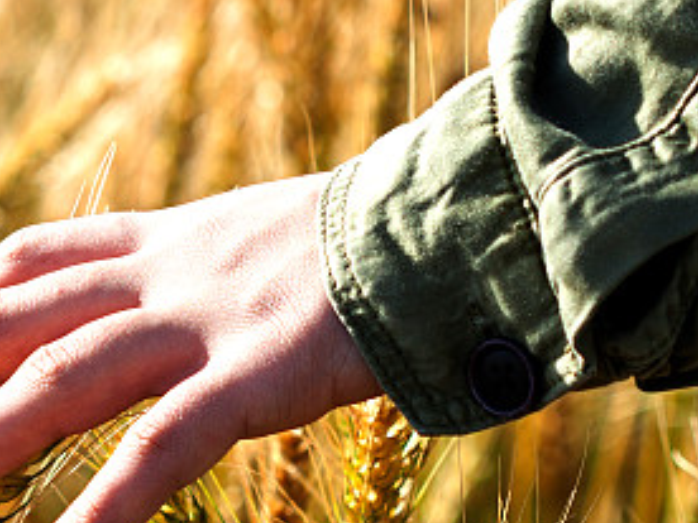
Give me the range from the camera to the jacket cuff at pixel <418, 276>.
approx. 0.898 m
